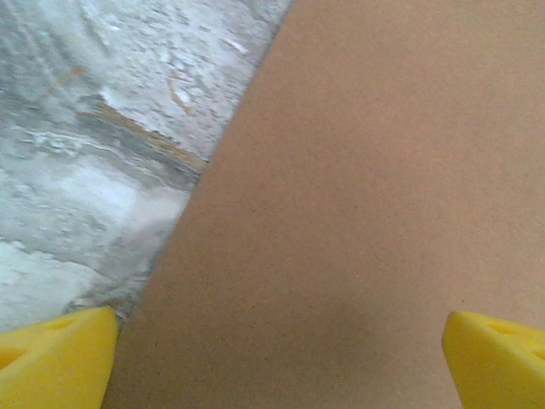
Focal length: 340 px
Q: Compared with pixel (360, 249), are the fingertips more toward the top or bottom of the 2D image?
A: bottom
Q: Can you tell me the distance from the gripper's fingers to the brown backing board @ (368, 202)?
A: 0.056 meters
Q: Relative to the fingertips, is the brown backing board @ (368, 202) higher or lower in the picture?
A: higher
